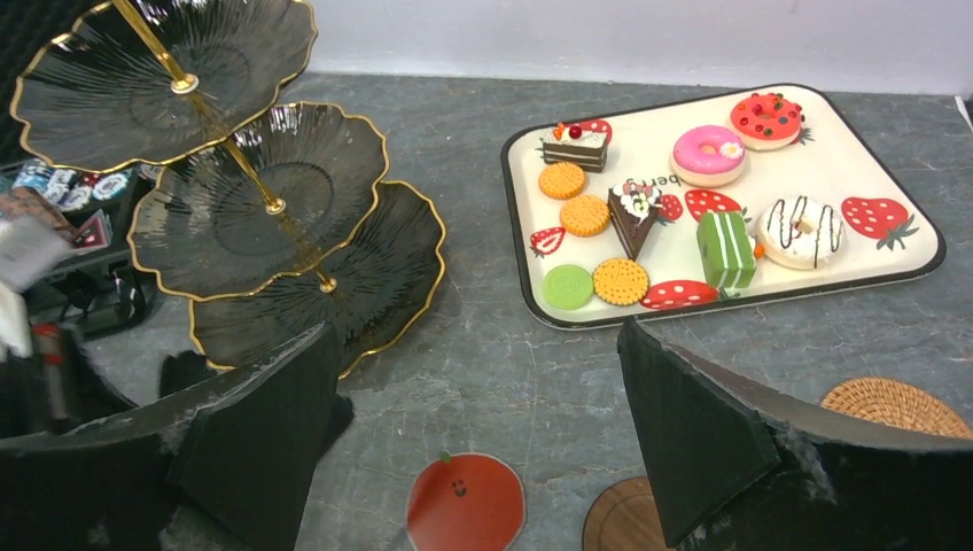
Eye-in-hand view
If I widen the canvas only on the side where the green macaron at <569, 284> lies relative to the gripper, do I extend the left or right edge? right
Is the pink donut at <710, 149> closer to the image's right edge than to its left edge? yes
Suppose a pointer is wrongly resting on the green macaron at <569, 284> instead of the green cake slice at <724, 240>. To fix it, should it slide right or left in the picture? right
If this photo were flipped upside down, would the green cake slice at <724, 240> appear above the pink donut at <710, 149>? yes
